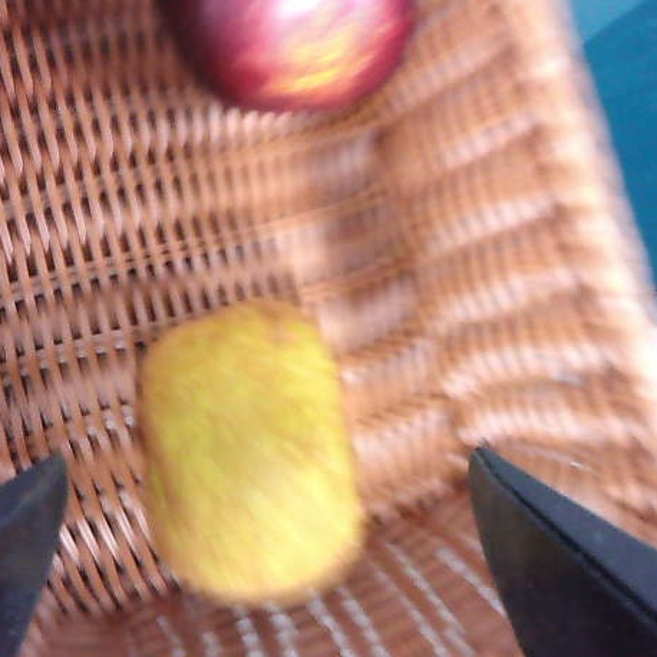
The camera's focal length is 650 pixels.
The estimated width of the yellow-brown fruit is 48 millimeters.
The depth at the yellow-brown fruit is 141 millimeters.
